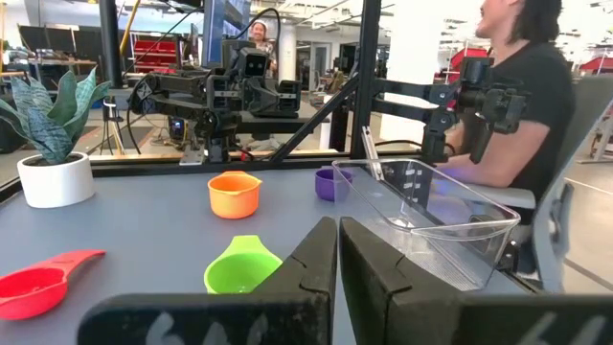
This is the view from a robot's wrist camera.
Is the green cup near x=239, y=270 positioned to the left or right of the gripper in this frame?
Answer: Left.
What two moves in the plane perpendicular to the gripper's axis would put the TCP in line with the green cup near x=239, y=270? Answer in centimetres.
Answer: 8.6 centimetres left, then 15.7 centimetres down.
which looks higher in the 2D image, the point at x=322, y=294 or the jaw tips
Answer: The jaw tips.
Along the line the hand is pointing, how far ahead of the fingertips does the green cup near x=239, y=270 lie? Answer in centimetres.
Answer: About 18.4 centimetres.
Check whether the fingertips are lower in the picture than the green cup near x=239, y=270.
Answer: No.
